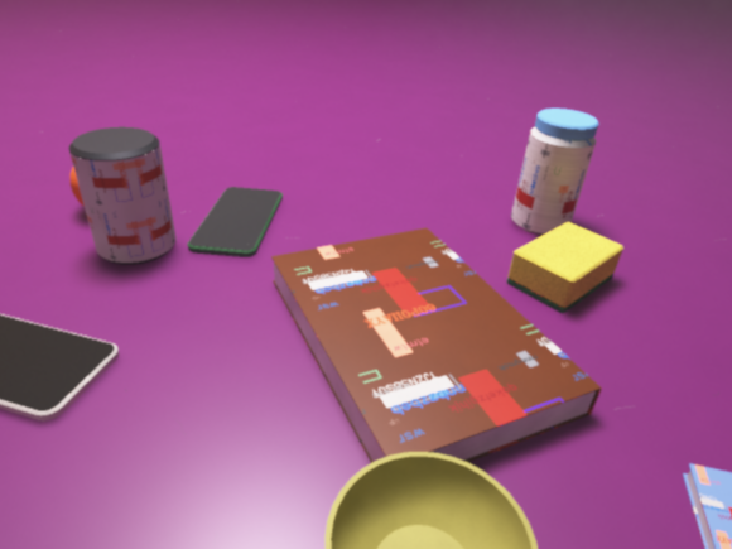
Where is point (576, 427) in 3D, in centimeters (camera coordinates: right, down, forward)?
(14.7, 10.7, 36.9)

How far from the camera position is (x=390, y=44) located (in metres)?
1.447

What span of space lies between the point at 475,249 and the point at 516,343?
0.185m

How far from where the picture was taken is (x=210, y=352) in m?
0.412

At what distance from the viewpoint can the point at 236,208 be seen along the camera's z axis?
59.4cm

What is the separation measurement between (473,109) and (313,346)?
0.724m

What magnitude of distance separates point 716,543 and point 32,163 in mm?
790

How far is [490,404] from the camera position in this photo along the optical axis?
34.6cm

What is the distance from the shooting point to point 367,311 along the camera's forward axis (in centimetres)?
42.1

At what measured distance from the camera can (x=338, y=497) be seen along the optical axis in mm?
273

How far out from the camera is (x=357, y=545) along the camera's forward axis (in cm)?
27.9

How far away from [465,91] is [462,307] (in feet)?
2.563

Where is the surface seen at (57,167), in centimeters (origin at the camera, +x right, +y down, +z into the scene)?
(-39.2, -13.6, 67.9)

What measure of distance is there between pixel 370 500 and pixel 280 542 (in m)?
0.054

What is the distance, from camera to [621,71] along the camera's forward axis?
4.375 ft

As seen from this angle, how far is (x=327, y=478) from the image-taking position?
325 mm

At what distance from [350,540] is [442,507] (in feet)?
0.188

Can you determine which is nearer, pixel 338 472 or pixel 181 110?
pixel 338 472

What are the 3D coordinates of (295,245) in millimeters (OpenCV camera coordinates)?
(-72, -30, 551)
